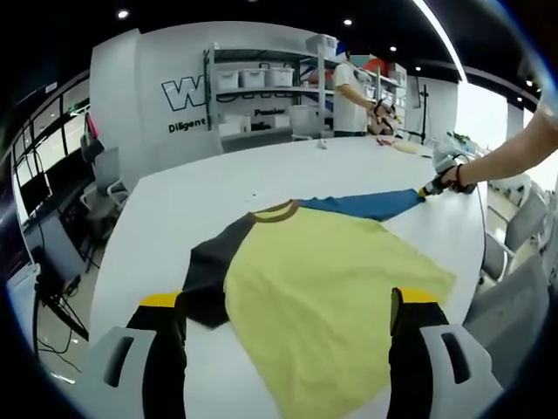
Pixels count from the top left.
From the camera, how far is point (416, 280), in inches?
roughly 9.6 in
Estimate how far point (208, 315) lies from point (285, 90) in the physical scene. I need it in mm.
roughly 2485 mm
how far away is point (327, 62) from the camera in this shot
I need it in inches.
roughly 83.8 in
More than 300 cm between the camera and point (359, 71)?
no
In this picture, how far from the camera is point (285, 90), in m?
roughly 2.040 m
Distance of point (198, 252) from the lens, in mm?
roughly 309 mm
